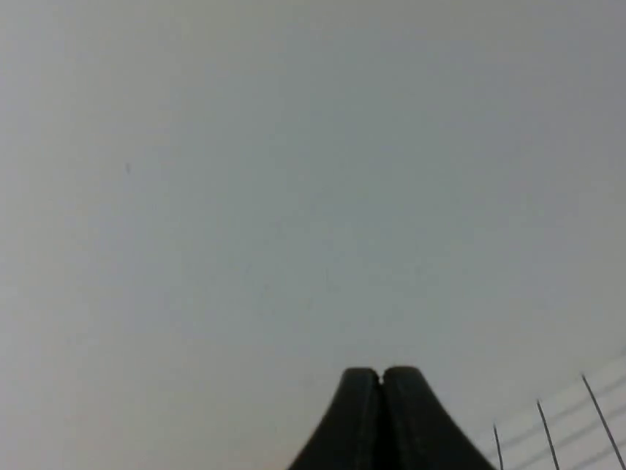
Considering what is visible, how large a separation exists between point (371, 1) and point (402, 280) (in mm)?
214

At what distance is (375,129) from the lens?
0.495 m

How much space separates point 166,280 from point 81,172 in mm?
107

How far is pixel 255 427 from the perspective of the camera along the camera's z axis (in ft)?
1.937

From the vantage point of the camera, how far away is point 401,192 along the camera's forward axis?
1.675 ft

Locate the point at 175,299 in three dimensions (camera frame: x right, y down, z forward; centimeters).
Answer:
(-11.4, 5.3, 55.7)

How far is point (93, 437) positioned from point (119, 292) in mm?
151

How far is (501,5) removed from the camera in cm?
45.6

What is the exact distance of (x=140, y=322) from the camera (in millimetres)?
566

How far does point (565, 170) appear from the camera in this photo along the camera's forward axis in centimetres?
49.5

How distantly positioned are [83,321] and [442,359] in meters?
0.304

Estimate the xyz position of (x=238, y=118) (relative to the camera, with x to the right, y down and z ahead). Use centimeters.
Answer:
(-5.5, -8.7, 49.9)

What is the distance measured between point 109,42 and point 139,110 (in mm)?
51

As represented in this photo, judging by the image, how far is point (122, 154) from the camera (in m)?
0.514

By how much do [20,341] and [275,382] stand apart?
0.717 feet

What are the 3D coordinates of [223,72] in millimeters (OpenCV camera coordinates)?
(-65, -118, 486)

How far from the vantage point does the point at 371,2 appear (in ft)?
1.514

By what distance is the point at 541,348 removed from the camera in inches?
21.40
